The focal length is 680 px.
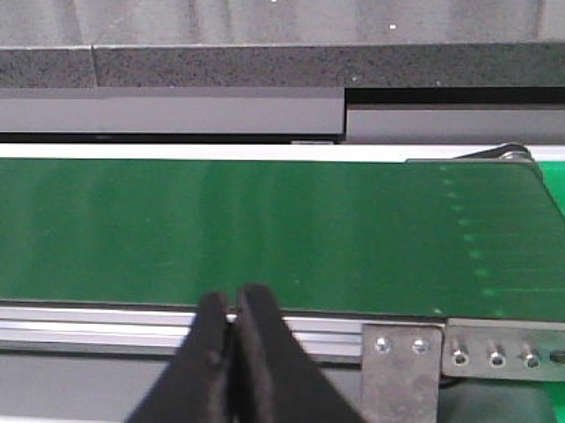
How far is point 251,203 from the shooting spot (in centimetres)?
38.8

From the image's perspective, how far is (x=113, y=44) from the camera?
0.58 m

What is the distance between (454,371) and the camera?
0.999 ft

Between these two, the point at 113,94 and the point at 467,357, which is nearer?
the point at 467,357

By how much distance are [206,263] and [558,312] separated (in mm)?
158

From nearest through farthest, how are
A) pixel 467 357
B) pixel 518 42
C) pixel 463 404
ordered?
pixel 467 357
pixel 463 404
pixel 518 42

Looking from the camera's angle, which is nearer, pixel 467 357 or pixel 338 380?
pixel 467 357

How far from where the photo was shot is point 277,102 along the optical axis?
0.60m

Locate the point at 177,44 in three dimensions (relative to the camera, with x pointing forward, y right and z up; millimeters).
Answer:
(573, -91, 144)

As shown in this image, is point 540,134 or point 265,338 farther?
point 540,134

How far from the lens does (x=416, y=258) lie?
0.34 m

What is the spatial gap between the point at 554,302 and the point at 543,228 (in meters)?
0.06

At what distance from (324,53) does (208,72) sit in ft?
0.33

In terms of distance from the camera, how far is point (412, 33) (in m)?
0.58

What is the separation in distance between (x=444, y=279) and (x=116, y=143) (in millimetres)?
397

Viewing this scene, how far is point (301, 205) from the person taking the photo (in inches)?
15.13

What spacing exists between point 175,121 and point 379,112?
18.6 cm

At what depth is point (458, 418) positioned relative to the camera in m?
0.35

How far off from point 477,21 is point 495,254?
0.34 meters

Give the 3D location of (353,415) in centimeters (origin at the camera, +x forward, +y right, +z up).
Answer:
(7.9, 0.8, -2.3)

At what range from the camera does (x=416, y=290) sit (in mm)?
318

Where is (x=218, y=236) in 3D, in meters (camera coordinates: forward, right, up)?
(0.358, -0.034, -0.013)

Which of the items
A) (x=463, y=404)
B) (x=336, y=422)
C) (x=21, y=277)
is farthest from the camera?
(x=463, y=404)
